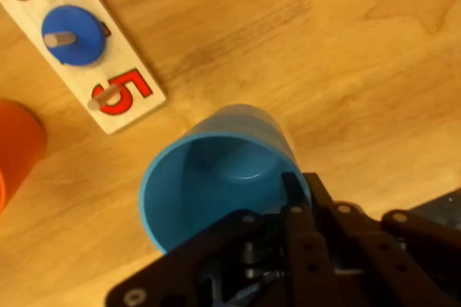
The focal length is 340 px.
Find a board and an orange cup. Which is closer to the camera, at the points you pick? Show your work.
Board: pixel (91, 74), depth: about 24.0 cm
Orange cup: pixel (3, 148), depth: about 20.1 cm
Depths: 20.1 < 24.0
Closer: orange cup
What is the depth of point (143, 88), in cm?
24.9
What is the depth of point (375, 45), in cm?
26.6
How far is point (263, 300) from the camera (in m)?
0.086
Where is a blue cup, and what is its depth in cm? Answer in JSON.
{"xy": [220, 176], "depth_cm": 22.3}
